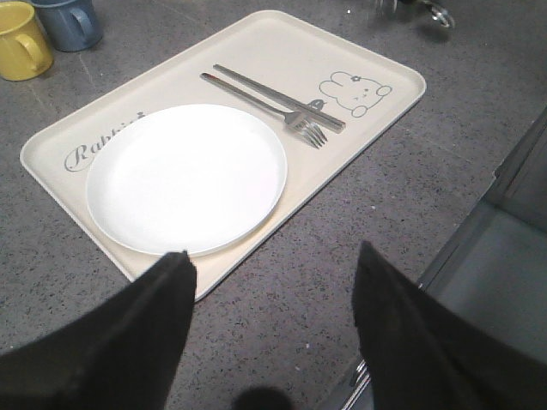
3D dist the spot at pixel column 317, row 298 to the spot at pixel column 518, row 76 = 36.3 cm
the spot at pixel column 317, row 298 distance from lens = 33.0 cm
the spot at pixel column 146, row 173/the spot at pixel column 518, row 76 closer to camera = the spot at pixel column 146, row 173
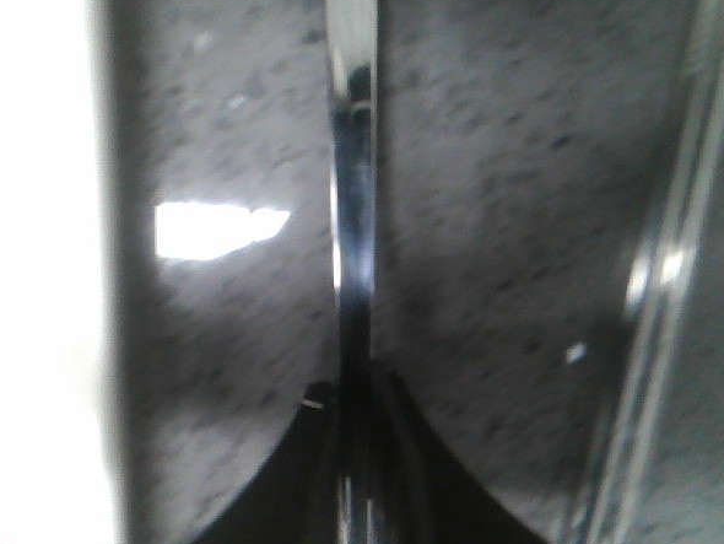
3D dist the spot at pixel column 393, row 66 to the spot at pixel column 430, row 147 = 1.6 cm
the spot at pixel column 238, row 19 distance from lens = 10.3 cm
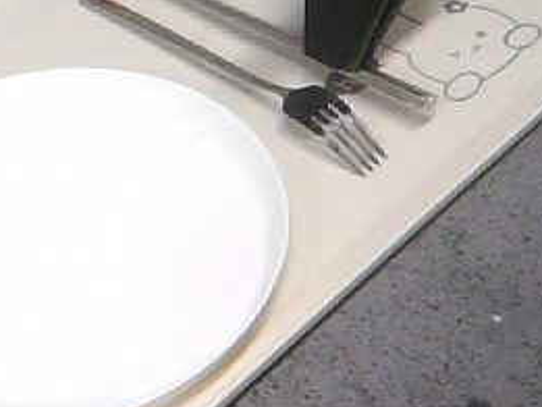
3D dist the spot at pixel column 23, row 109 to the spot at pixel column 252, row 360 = 16.2 cm
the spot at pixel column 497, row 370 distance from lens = 36.3 cm
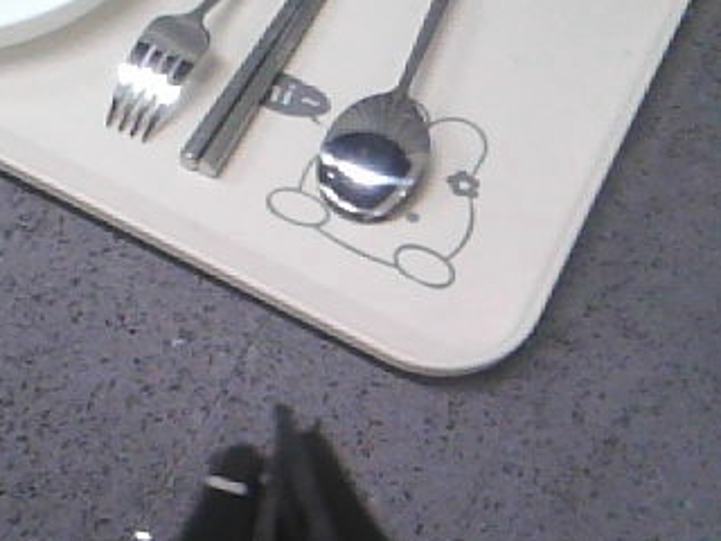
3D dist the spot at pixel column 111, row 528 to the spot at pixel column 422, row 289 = 12.2 cm
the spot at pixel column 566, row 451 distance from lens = 33.8 cm
